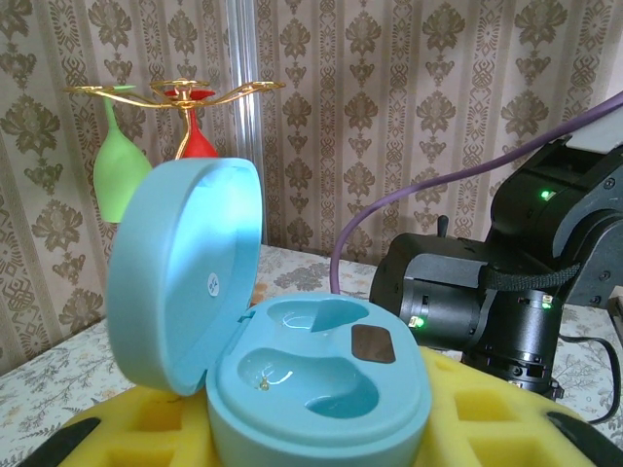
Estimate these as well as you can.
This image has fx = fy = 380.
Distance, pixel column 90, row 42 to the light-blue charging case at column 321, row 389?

Approximately 63.1 cm

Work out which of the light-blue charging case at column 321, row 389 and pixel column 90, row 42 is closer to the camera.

The light-blue charging case at column 321, row 389

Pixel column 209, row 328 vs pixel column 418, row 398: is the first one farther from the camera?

Yes

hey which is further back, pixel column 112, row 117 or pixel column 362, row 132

Pixel column 362, row 132

